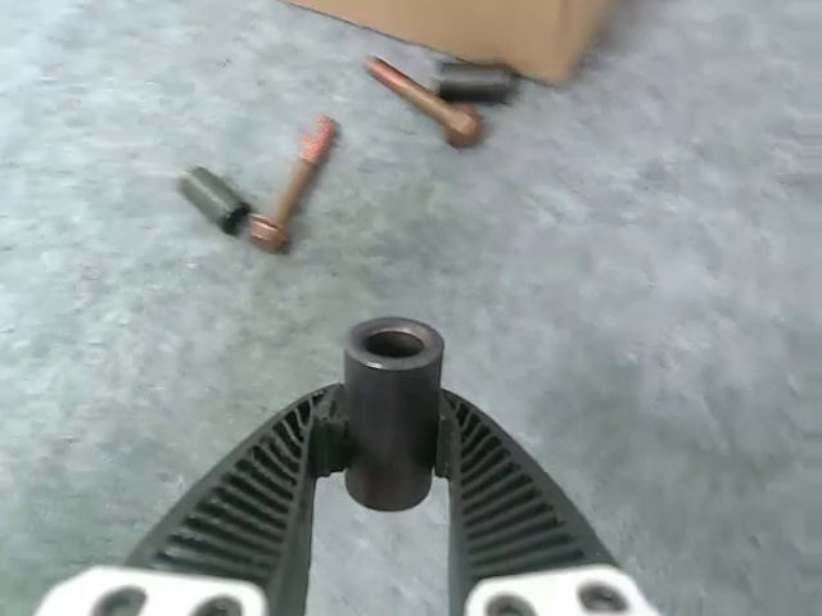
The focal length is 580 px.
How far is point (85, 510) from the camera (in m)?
0.23
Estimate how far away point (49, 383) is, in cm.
25.7
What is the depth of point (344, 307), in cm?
25.1
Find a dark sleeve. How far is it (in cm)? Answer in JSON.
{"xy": [392, 397], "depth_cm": 10.6}
